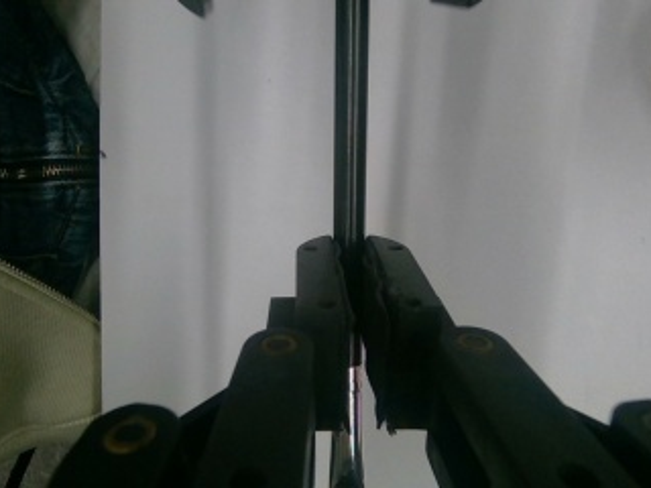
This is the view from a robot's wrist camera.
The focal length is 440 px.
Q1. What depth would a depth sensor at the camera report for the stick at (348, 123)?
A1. 88 mm

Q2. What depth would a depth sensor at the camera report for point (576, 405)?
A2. 235 mm

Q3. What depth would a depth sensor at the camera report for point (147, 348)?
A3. 216 mm

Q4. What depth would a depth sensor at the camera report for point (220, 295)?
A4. 214 mm

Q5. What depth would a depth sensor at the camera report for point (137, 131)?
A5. 199 mm

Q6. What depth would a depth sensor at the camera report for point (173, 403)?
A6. 222 mm

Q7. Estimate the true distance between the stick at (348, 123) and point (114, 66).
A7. 155 mm

